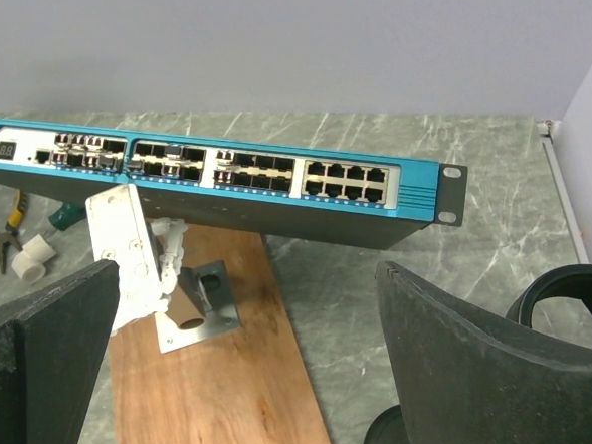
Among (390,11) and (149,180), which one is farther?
(390,11)

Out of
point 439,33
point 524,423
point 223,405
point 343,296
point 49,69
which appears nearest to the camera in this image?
point 524,423

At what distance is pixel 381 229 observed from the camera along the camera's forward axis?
0.379 meters

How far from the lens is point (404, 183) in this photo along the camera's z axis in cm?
30.7

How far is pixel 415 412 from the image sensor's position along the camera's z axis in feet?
0.370

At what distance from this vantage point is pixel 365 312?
544 mm

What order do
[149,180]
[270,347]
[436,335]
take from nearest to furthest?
[436,335] → [149,180] → [270,347]

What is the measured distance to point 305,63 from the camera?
66.8 cm

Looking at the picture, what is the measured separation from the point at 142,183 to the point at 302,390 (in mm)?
294

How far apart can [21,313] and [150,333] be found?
0.468 metres

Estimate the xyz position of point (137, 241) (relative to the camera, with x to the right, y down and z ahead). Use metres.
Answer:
(-0.111, 0.014, 0.295)

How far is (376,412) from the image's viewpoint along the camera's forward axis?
0.480 metres

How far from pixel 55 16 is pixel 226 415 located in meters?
0.626

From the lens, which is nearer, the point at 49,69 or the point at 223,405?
the point at 223,405

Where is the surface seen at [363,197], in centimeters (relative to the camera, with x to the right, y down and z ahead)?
(4.6, -1.7, 31.0)

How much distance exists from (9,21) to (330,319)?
671 millimetres

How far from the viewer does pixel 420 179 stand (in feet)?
1.002

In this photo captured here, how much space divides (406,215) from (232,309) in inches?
11.90

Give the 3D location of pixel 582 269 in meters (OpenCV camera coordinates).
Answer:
(0.120, 0.020, 0.192)

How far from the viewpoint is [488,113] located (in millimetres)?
714

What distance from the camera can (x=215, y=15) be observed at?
61.4 cm

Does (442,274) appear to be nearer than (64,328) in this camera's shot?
No

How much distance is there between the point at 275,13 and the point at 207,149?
369 mm
